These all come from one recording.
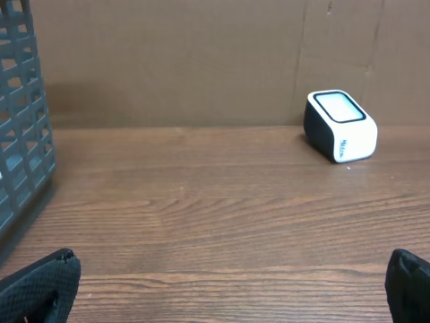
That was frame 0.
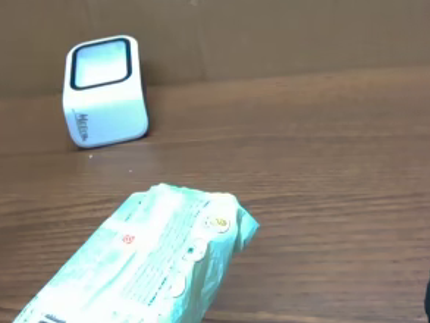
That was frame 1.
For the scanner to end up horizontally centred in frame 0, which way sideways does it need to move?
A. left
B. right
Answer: A
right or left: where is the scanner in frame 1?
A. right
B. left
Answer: B
